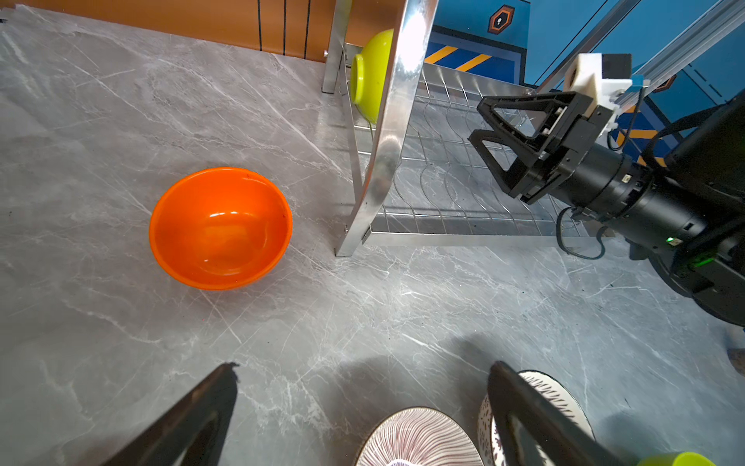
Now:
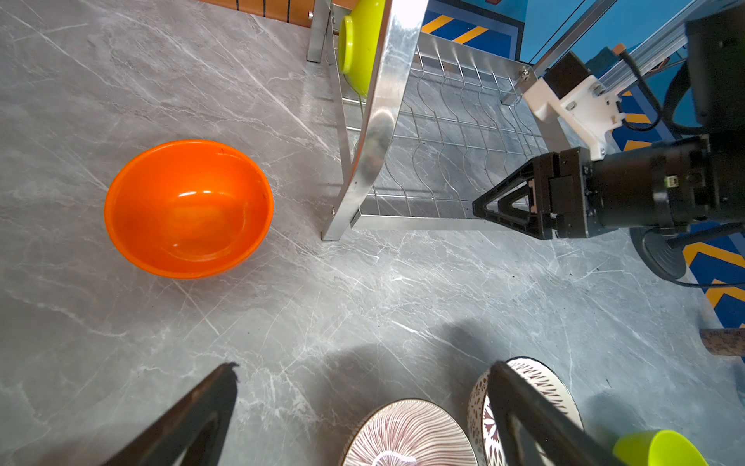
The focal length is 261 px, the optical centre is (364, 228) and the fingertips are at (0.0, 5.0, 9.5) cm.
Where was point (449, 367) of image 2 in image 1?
[459, 381]
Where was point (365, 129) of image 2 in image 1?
[375, 154]
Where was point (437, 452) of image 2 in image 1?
[448, 463]
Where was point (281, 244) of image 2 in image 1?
[298, 259]
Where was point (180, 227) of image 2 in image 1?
[210, 244]
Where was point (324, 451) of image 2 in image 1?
[337, 458]
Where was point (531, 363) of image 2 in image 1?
[541, 377]
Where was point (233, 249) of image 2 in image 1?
[255, 264]
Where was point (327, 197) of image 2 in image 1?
[340, 216]
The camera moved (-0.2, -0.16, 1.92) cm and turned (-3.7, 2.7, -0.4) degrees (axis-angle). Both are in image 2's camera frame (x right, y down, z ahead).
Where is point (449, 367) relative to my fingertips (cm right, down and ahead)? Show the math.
Match in image 1: (459, 381)
Lens distortion: small
Corrected for the turn = (459, 381) rotated by (3.7, -2.7, 0.4) degrees = (441, 358)
Disparity in y = 358 - 367 = -9 px, too small to triangulate
Depth by eye ≈ 27.6 cm
Right of the camera ≈ 9.0 cm
Down from the camera ≈ 13.8 cm
From the fingertips = (right, down, depth) - fingertips = (9.0, 13.8, 27.6) - (0.0, 5.0, 9.5) = (9.0, 8.8, 18.1) cm
Is that point where the fingertips would close? no
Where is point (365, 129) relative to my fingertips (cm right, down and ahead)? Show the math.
Match in image 1: (375, 154)
Lens distortion: small
Corrected for the turn = (375, 154) rotated by (3.7, -2.7, 0.4) degrees = (363, 136)
Disparity in y = 136 - 129 = 7 px, too small to triangulate
Depth by eye ≈ 16.3 cm
Right of the camera ≈ 0.1 cm
Down from the camera ≈ -5.8 cm
From the fingertips = (right, down, depth) - fingertips = (0.1, -5.8, 16.3) - (0.0, 5.0, 9.5) = (0.1, -10.8, 6.8) cm
Is that point where the fingertips would close? no
